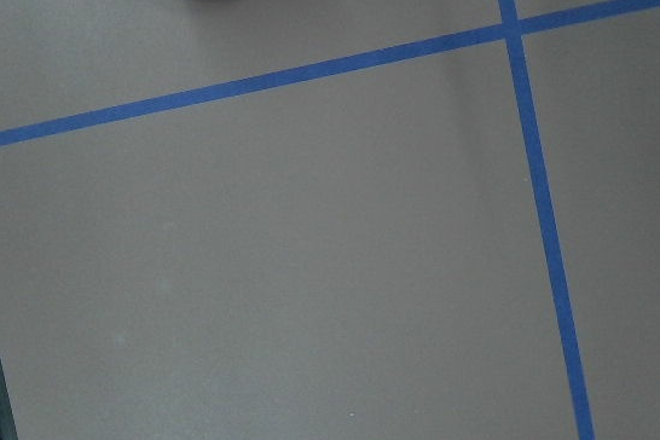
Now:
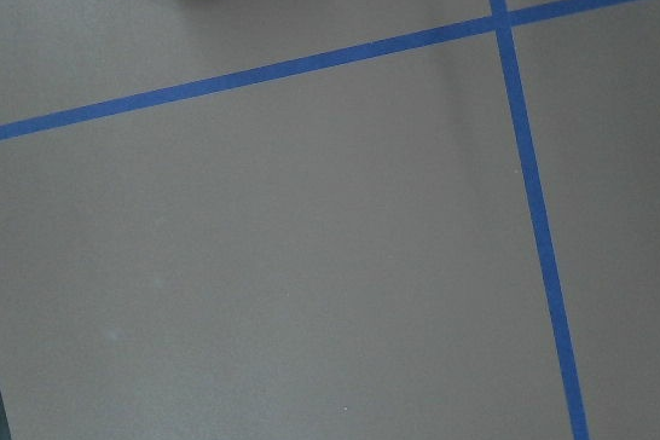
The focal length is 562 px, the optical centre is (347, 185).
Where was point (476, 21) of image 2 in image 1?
[486, 29]
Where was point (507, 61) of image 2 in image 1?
[516, 69]
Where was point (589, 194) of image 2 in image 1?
[598, 202]
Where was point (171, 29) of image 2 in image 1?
[180, 35]
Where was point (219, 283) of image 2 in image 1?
[227, 288]
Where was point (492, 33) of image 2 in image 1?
[502, 41]
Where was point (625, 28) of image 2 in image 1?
[635, 37]
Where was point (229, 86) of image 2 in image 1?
[238, 92]
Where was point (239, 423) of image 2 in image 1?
[246, 428]
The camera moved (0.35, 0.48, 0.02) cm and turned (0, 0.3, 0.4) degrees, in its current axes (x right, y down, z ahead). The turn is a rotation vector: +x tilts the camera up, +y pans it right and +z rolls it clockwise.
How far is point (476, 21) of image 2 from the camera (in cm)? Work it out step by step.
In image 1: (486, 29)
Lens distortion: small
Corrected for the turn = (486, 29) rotated by (0, -0.3, -0.4) degrees = (482, 28)
Parallax in y = 28 - 21 = 7 px, too small to triangulate
Depth ≈ 36.0 cm
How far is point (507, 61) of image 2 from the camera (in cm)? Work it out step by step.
In image 1: (516, 69)
Lens distortion: small
Corrected for the turn = (516, 69) rotated by (0, -0.3, -0.4) degrees = (512, 68)
Parallax in y = 68 - 61 = 7 px, too small to triangulate
Depth ≈ 36.0 cm
